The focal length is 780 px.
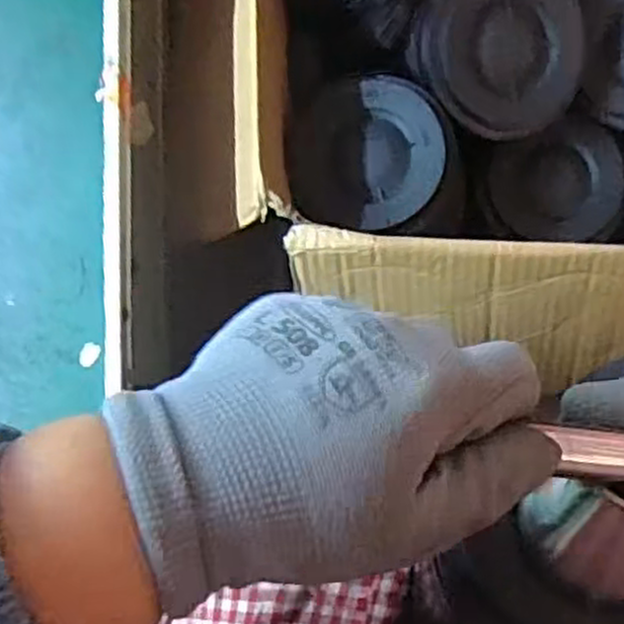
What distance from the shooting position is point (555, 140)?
24.78 inches

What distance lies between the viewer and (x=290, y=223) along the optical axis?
1.711ft

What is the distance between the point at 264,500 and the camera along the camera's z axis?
19.8cm

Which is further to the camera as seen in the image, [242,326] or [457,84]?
[457,84]

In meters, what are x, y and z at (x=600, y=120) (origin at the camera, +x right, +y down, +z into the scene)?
(0.232, -0.152, 0.619)

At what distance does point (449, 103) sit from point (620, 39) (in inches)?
6.08

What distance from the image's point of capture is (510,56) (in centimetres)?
56.4

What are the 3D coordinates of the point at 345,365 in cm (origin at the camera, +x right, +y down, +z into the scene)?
(1.0, 1.5, 21.5)

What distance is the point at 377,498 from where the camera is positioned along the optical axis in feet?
0.668

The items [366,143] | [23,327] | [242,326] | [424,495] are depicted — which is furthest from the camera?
[366,143]

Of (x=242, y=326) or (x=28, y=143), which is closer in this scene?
(x=242, y=326)

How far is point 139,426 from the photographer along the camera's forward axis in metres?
0.206

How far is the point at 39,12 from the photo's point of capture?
1.730ft

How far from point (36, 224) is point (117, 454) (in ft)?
1.156

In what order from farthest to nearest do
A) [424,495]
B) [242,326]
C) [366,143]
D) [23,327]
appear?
1. [366,143]
2. [23,327]
3. [242,326]
4. [424,495]

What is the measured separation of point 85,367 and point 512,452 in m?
0.339

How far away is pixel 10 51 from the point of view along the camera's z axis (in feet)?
1.736

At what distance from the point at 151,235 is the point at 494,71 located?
0.947ft

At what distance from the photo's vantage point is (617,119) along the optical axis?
59.9cm

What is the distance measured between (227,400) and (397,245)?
0.310 m

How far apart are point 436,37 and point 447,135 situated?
2.65 inches

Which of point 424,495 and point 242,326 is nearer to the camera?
point 424,495

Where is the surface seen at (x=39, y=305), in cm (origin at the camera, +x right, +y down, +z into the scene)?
(-17.0, -0.3, 51.2)
